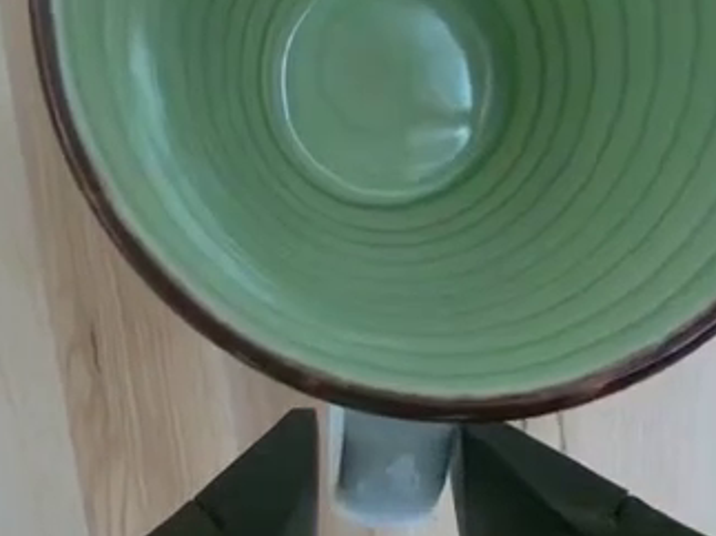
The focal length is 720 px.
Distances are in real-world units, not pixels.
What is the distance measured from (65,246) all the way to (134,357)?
33mm

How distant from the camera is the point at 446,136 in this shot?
132mm

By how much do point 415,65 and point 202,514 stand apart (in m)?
0.09

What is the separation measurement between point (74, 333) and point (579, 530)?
0.483 ft

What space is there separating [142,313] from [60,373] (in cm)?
2.7

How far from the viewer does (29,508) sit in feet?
0.61

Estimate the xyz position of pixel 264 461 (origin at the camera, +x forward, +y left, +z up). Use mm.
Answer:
(83, 11, -23)

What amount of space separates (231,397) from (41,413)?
51 millimetres

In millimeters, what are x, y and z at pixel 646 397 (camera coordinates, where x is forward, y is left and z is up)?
(192, -75, -34)

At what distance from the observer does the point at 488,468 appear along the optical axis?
8.6 centimetres

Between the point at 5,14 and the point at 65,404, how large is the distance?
0.318 ft

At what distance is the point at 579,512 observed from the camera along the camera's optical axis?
70mm

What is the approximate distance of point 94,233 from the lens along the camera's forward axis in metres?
0.18

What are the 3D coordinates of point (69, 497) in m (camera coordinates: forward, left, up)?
(0.187, 0.078, -0.062)

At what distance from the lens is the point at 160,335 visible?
0.596ft

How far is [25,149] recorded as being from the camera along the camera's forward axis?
172 mm

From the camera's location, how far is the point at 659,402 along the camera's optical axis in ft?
0.63

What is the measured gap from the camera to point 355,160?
13.4 centimetres
